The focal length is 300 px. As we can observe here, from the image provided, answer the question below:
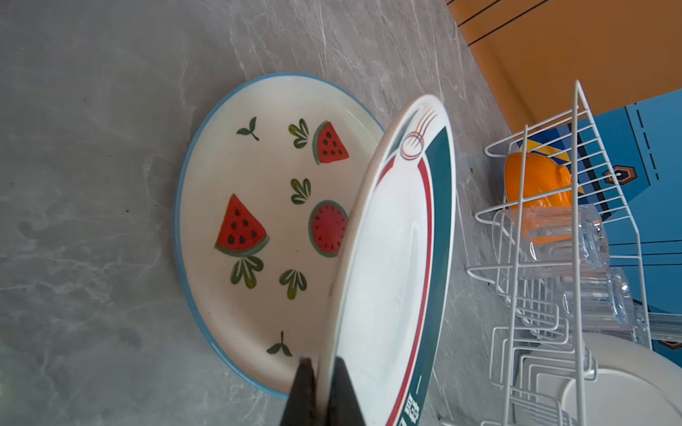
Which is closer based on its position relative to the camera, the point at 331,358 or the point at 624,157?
the point at 331,358

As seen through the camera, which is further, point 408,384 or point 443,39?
point 443,39

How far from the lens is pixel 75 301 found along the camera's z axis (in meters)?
0.134

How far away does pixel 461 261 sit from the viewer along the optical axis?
0.375 meters

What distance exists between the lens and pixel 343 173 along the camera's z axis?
9.80 inches

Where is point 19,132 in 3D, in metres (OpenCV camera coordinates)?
(-0.146, -0.034, 0.127)

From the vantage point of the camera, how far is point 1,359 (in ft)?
0.382

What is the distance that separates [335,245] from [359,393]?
0.113 meters

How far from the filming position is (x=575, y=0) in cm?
43.2

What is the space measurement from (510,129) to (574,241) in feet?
1.089

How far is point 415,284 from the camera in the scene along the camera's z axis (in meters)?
0.184

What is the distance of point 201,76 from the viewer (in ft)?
0.614

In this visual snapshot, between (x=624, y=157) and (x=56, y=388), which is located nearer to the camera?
(x=56, y=388)

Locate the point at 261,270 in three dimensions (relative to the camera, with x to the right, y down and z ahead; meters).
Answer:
(-0.051, 0.033, 0.189)

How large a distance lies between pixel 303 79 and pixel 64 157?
5.86 inches

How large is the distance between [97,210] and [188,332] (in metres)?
0.076

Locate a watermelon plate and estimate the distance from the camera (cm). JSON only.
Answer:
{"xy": [257, 198], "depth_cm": 19.3}

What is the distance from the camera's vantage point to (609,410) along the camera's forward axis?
363 mm
